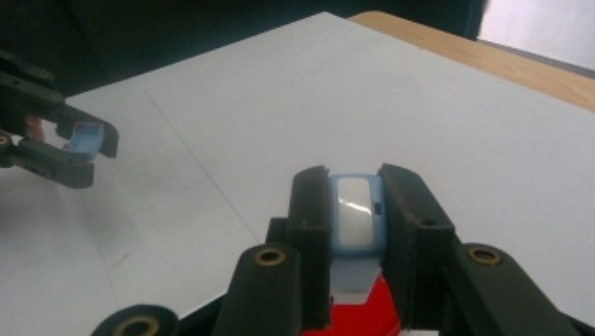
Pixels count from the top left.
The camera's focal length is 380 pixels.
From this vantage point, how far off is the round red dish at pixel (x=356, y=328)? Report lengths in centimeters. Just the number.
18.6
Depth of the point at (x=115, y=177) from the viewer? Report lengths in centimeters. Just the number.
32.9
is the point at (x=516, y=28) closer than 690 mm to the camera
No
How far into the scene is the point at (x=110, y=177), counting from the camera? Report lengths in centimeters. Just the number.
33.0
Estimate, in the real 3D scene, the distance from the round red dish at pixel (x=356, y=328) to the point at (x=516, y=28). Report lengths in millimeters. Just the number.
1755
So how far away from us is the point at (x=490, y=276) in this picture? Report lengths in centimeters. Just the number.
6.2
